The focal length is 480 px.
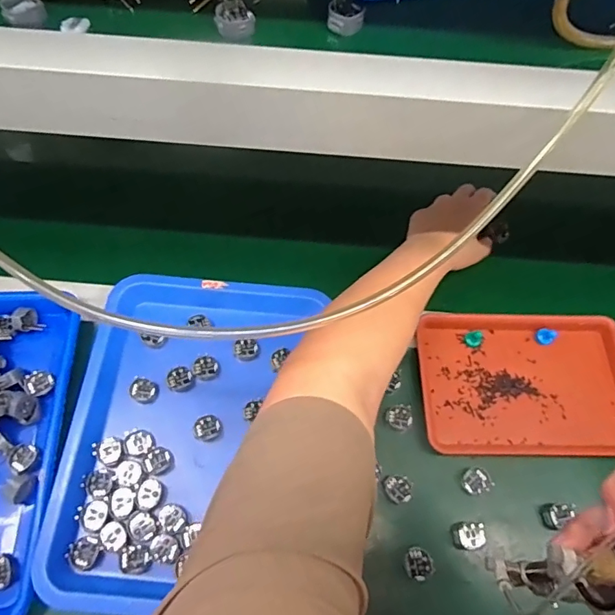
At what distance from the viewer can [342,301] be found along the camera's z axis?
42.1 centimetres

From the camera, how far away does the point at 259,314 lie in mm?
559

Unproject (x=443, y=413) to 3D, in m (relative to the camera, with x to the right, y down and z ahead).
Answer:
(0.148, 0.116, 0.536)

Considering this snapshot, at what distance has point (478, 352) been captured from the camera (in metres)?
0.57

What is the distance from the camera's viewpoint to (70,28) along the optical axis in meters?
0.34

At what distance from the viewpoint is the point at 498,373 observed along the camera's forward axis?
559 millimetres

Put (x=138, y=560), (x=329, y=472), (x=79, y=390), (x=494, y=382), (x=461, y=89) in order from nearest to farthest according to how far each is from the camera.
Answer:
(x=329, y=472) → (x=461, y=89) → (x=138, y=560) → (x=79, y=390) → (x=494, y=382)

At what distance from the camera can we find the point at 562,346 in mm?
572

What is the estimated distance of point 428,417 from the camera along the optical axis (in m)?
0.53

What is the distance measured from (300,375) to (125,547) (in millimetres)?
274

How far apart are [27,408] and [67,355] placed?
0.216 feet

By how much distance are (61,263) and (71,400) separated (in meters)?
0.19

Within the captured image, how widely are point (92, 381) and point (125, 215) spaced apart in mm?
335

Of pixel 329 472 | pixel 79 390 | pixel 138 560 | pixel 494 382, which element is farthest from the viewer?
pixel 494 382

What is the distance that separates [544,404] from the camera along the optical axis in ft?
1.79

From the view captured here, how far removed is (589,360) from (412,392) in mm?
214

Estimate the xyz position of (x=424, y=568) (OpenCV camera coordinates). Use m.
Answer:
(0.110, 0.248, 0.465)

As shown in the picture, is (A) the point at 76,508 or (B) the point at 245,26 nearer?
(B) the point at 245,26

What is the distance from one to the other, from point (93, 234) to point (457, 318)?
47.2cm

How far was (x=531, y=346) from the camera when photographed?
22.49 inches

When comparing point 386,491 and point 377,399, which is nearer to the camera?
point 377,399

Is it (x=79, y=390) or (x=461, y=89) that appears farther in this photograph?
(x=79, y=390)

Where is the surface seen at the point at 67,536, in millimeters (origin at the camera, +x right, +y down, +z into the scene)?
(-223, 212, 443)
